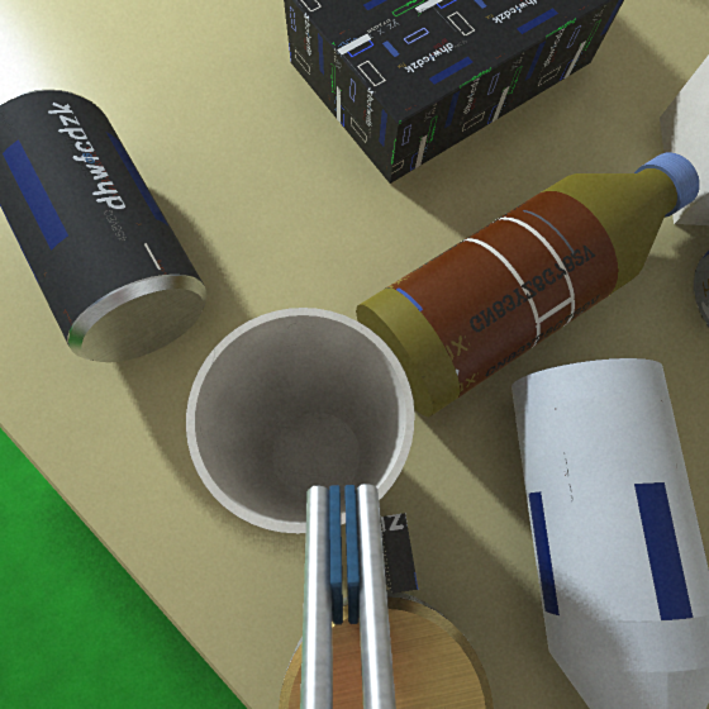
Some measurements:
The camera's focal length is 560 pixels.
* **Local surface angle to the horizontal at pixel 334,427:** 0 degrees
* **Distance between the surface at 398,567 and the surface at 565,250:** 15.2 cm
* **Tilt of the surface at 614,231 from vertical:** 70 degrees
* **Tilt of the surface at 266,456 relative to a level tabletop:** 79 degrees
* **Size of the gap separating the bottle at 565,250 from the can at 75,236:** 7.3 cm
